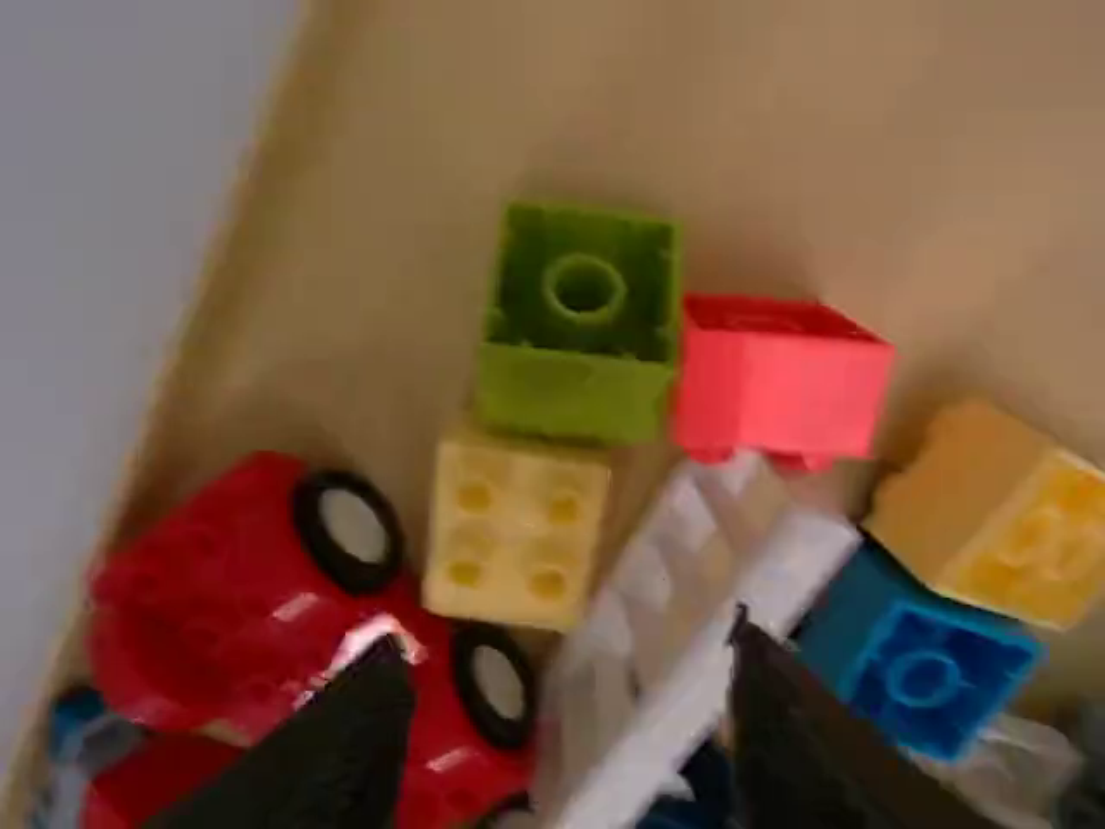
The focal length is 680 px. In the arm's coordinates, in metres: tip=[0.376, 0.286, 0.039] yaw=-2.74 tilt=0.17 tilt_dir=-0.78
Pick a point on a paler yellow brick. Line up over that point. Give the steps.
Paler yellow brick: pixel (518, 527)
Going straight down, the gripper lands at: (582, 545)
Gap right in the picture ≈ -0.012 m
Gap up in the picture ≈ 0.003 m
Picture right, in the arm's axes = (cos(yaw), sin(yaw)) = (cos(-2.74), sin(-2.74)) = (-0.920, -0.391)
Picture up, in the arm's axes = (-sin(yaw), cos(yaw)) = (0.391, -0.920)
Move = gap right × picture right + gap up × picture up = -0.012 × (-0.920, -0.391) + 0.003 × (0.391, -0.920) = (0.012, 0.002) m
Goal = tip + move = (0.376, 0.286) + (0.012, 0.002) = (0.388, 0.288) m
Length of the move = √(0.012² + 0.002²) = 0.012 m
Already lined up (within 0.02 m)? 0.012 < 0.02, so yes
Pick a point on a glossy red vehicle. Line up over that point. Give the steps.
Glossy red vehicle: pixel (380, 622)
Going straight down, the gripper lands at: (582, 545)
Gap right in the picture ≈ -0.040 m
Gap up in the picture ≈ -0.017 m
Picture right, in the arm's axes = (cos(yaw), sin(yaw)) = (cos(-2.74), sin(-2.74)) = (-0.920, -0.391)
Picture up, in the arm's axes = (-sin(yaw), cos(yaw)) = (0.391, -0.920)
Move = gap right × picture right + gap up × picture up = -0.040 × (-0.920, -0.391) + (-0.017) × (0.391, -0.920) = (0.030, 0.031) m
Goal = tip + move = (0.376, 0.286) + (0.030, 0.031) = (0.406, 0.317) m
Length of the move = √(0.030² + 0.031²) = 0.043 m
Already lined up (within 0.02 m)? 0.043 ≥ 0.02, so no
